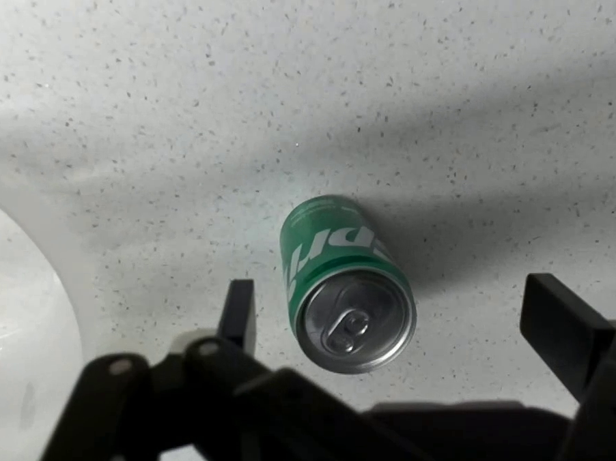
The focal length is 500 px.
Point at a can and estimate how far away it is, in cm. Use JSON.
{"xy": [347, 285], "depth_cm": 21.3}
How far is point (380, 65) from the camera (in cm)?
27.8
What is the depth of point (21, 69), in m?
0.265
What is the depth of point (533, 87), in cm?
28.9
